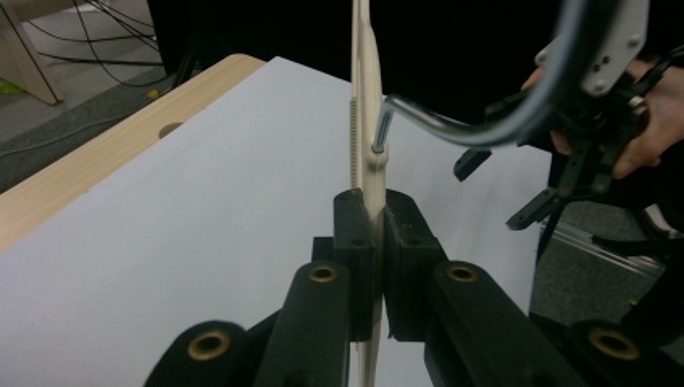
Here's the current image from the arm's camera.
When the spot at (83, 97) and the spot at (128, 213) are compared by distance to the camera, the closer is the spot at (128, 213).
The segment joining the spot at (42, 79) and the spot at (83, 97) has a length of 0.144 m.
The distance between the lens and the spot at (638, 113) is 0.251 m.
